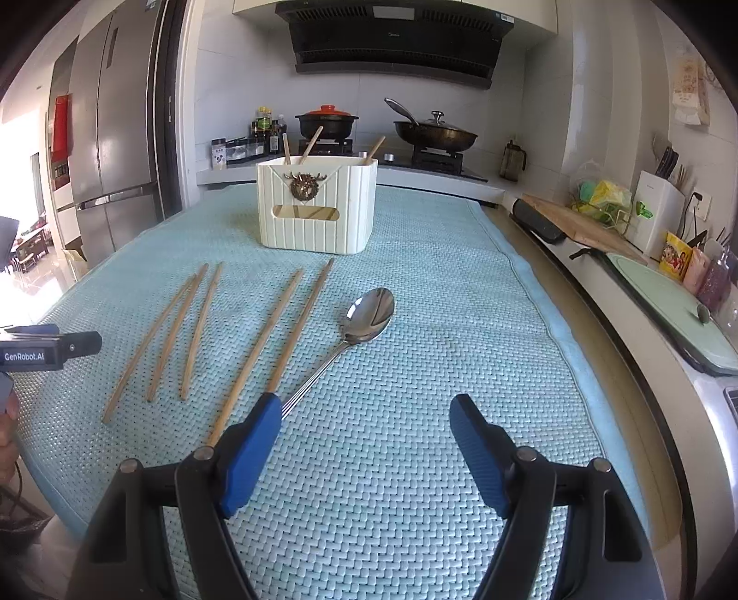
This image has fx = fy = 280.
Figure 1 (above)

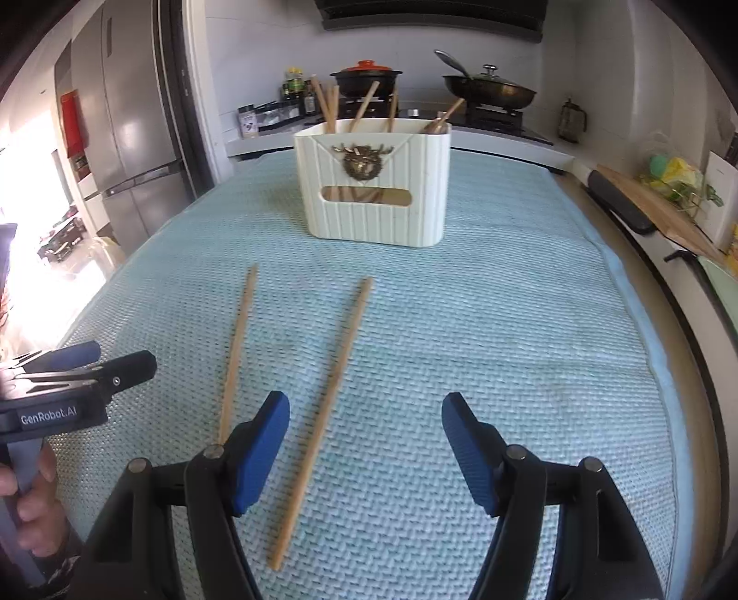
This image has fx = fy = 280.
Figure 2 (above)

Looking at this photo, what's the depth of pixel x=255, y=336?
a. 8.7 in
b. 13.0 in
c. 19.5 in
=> a
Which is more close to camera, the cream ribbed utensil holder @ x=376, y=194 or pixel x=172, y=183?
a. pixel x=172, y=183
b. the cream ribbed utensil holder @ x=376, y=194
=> b
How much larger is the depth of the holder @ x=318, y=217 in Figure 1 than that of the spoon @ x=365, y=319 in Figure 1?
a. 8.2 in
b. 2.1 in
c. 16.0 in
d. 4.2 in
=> d
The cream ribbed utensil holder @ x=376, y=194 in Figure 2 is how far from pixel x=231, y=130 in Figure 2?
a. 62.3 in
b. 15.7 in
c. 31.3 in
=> c
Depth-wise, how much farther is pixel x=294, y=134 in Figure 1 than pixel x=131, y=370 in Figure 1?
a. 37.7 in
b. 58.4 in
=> a
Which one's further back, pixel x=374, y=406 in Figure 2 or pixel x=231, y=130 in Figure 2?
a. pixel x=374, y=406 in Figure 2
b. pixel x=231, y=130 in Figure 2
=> b
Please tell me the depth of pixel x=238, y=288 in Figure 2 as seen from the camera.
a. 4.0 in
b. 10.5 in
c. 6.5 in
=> b
